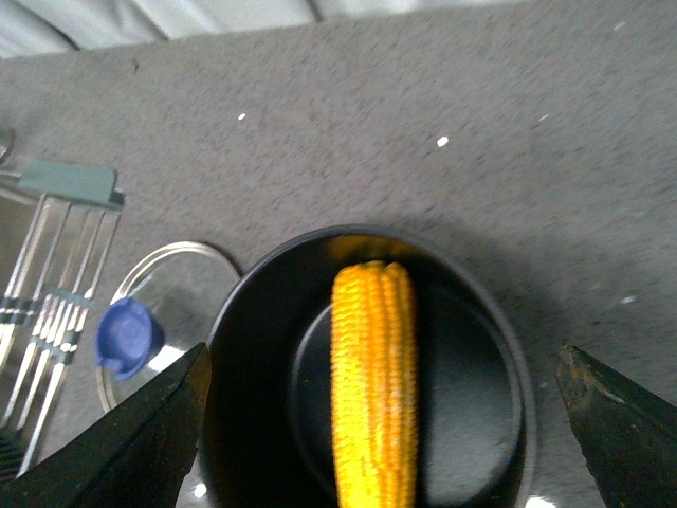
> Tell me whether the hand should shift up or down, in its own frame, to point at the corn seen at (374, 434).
down
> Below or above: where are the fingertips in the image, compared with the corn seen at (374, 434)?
above
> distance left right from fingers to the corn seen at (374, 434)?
1.1 cm right
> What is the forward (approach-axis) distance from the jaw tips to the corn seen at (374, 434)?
7.2 cm
